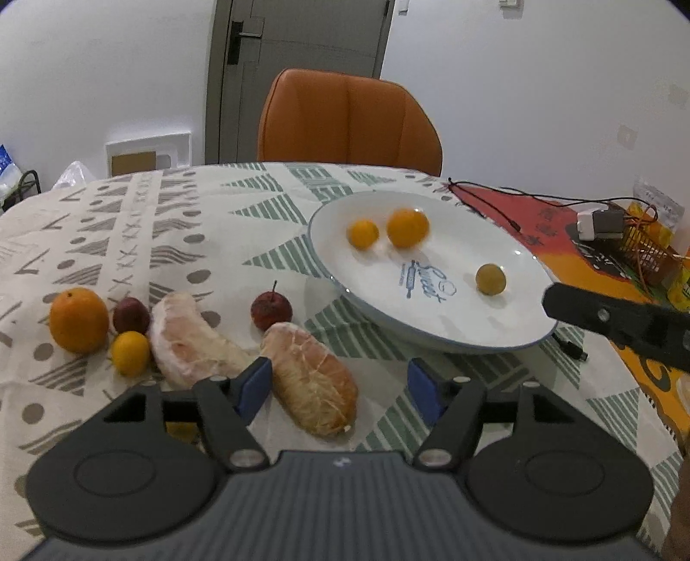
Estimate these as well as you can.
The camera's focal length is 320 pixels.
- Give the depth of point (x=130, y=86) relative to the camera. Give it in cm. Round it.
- ~104 centimetres.
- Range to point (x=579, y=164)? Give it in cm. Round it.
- ~63 centimetres.
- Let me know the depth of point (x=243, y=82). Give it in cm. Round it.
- ~126 centimetres.
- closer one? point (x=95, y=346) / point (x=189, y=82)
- Point (x=95, y=346).
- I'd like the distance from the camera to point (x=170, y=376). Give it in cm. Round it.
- ~14 centimetres.
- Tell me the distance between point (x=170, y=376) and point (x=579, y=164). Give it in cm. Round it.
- ~95 centimetres.
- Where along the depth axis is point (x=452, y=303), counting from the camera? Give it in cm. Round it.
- ~24 centimetres.
